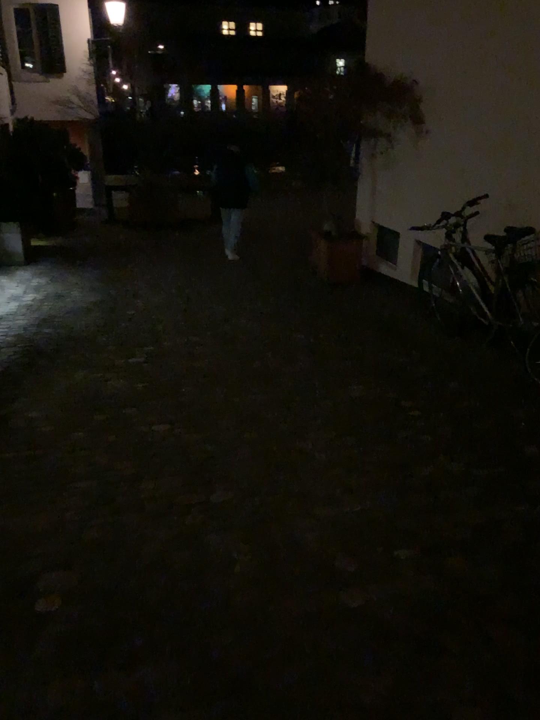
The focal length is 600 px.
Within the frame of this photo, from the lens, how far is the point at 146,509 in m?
2.45

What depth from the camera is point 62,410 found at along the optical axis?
3.42 metres

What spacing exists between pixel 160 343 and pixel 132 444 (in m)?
1.80

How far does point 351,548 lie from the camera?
2227mm

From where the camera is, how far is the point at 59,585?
2.00 meters

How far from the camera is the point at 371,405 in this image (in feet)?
11.8

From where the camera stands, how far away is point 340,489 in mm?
2646

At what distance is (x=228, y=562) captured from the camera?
213 centimetres

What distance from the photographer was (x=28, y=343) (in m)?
4.65

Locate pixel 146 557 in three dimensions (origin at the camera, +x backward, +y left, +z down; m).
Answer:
(-2.15, 0.44, 0.74)

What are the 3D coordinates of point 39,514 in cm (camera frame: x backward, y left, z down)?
(-240, 92, 65)

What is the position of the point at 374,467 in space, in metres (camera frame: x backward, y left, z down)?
(-2.85, -0.50, 0.55)

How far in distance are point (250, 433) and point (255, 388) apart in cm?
68

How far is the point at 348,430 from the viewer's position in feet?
10.6

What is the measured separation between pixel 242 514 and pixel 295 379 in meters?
1.66
